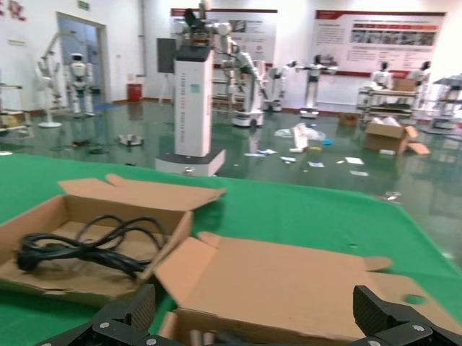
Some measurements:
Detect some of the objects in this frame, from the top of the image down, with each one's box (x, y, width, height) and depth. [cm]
1. wall poster board: [170, 9, 107, 56], 609.2 cm
2. wall poster board: [313, 10, 132, 67], 585.0 cm
3. white humanoid robot: [222, 43, 46, 85], 532.0 cm
4. white humanoid robot: [65, 53, 30, 64], 516.8 cm
5. white humanoid robot: [295, 55, 43, 64], 624.5 cm
6. white humanoid robot: [263, 60, 34, 52], 605.5 cm
7. white humanoid robot: [407, 61, 24, 48], 510.2 cm
8. white humanoid robot: [370, 61, 23, 29], 531.1 cm
9. red bin: [127, 84, 15, 18], 691.5 cm
10. open cardboard box: [364, 122, 66, 33], 434.9 cm
11. white mobile robot: [116, 134, 28, 13], 414.3 cm
12. open cardboard box: [0, 174, 225, 132], 38.5 cm
13. black cable: [17, 215, 150, 63], 37.9 cm
14. open cardboard box: [154, 232, 308, 113], 33.9 cm

